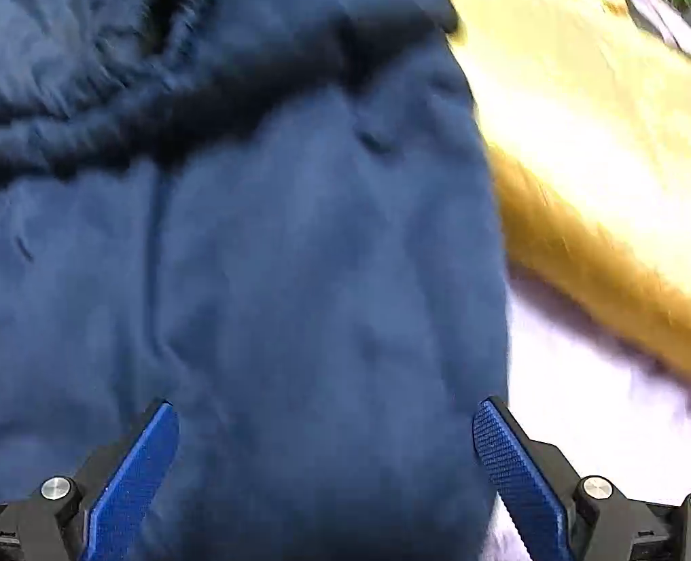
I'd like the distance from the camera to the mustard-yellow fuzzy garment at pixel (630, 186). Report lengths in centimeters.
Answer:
Roughly 17.4 centimeters.
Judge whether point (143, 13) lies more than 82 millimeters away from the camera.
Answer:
yes
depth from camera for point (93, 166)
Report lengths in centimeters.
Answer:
18.9 centimeters or so.
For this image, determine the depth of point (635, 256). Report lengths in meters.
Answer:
Estimated at 0.163 meters.
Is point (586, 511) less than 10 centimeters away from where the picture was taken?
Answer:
yes
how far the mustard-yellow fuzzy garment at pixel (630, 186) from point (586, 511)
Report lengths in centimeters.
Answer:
I get 17.6 centimeters.
